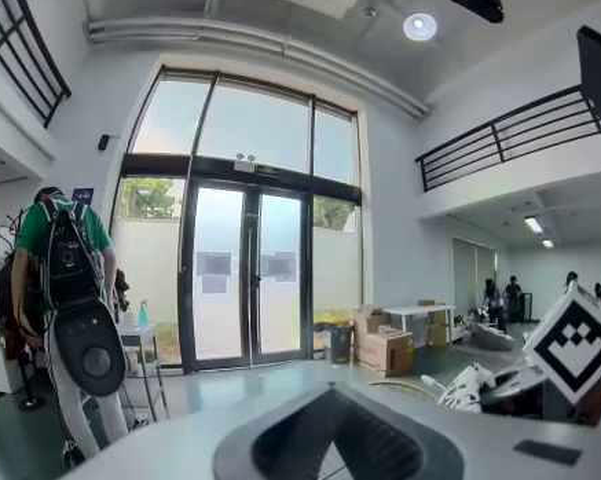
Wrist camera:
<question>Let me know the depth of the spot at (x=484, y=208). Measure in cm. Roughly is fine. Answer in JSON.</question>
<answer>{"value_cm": 319}</answer>
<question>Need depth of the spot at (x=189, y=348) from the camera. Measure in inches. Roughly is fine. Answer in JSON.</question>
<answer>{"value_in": 86}</answer>
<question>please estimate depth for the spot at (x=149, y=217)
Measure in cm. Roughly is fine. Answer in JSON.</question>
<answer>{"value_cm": 236}</answer>
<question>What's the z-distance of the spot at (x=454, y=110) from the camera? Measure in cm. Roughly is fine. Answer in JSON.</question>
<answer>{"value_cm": 312}</answer>
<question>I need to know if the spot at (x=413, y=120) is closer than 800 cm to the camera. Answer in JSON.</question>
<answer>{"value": true}</answer>
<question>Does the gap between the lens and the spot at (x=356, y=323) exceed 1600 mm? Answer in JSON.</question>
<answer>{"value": true}</answer>
